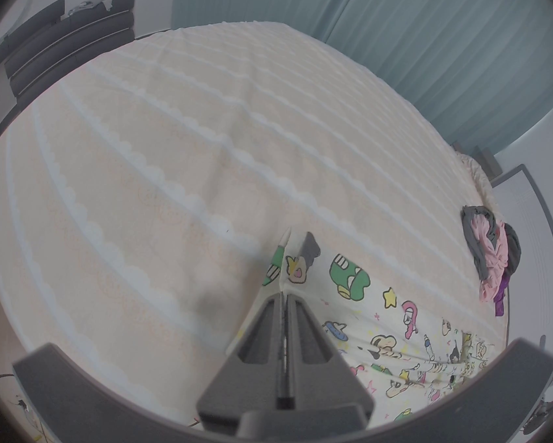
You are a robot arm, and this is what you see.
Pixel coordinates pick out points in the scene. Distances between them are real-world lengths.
**Question:** Any idea how far pixel 241,327 is from pixel 164,136? Tell me briefly.
**Answer:** Approximately 20.2 centimeters.

**Question:** I need to know which is nearer the camera, pixel 241,327 or pixel 299,185. Tell me briefly.
**Answer:** Pixel 241,327, by the look of it.

**Question:** between pixel 315,100 and pixel 218,273 which is further from camera
Tell me briefly.
**Answer:** Pixel 315,100, by depth.

**Question:** From where this photo was taken, how far away is pixel 164,136? Tell me briefly.
**Answer:** About 15.4 centimeters.

**Question:** Distance of pixel 234,67 from the lens? Tell me briefly.
**Answer:** Estimated at 24.7 centimeters.

**Question:** Give me the range from the camera to pixel 152,178. Tell me briefly.
**Answer:** 13.7 centimeters from the camera.

